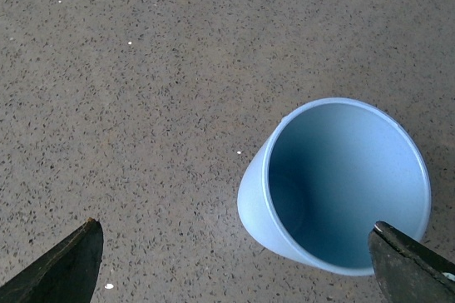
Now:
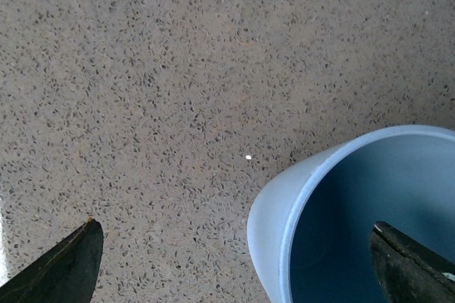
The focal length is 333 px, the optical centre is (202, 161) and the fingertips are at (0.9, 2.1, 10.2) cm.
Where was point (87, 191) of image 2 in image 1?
[112, 170]
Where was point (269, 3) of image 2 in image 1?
[256, 43]
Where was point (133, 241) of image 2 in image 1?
[146, 212]
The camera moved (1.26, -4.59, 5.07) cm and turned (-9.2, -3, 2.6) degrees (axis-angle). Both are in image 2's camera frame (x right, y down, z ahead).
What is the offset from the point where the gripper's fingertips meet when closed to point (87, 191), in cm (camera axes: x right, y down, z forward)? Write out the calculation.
Same point in image 1: (112, 170)
Lens distortion: small
Without the rotation = (112, 170) rotated by (9.2, 3, -2.6) degrees = (129, 120)
Shift in y = 120 - 191 = -71 px
Pixels from centre = 120 - 161 = -41 px
Depth = (focal length · move down - pixels from centre · move ahead) / shift = (333 · (-4.59) - (-41) · 5.07) / (-71) = (-1528.47 - (-207.87)) / (-71) = -1320.6 / (-71) = 18.6 cm
Right of the camera = (x - centre x) · depth / focal length = (87 - 202) · 18.6 / 333 = -6.4 cm
Down from the camera = (y - centre y) · depth / focal length = (191 - 161) · 18.6 / 333 = 1.7 cm
Offset = (right, down, depth) - fingertips = (-6.4, 1.7, 18.6) - (0.9, 2.1, 10.2) = (-7.3, -0.4, 8.4) cm
Would the fingertips close on that exact spot? no
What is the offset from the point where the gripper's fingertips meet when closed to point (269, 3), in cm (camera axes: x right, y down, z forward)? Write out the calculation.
Same point in image 1: (256, 43)
Lens distortion: small
Without the rotation = (256, 43) rotated by (9.2, 3, -2.6) degrees = (272, -26)
Shift in y = -26 - 3 = -29 px
Pixels from centre = -26 - 161 = -187 px
Depth = (focal length · move down - pixels from centre · move ahead) / shift = (333 · (-4.59) - (-187) · 5.07) / (-29) = (-1528.47 - (-948.09)) / (-29) = -580.38 / (-29) = 20.0 cm
Right of the camera = (x - centre x) · depth / focal length = (269 - 202) · 20.0 / 333 = 4.0 cm
Down from the camera = (y - centre y) · depth / focal length = (3 - 161) · 20.0 / 333 = -9.5 cm
Offset = (right, down, depth) - fingertips = (4.0, -9.5, 20.0) - (0.9, 2.1, 10.2) = (3.1, -11.6, 9.8) cm
Would the fingertips close on that exact spot? no
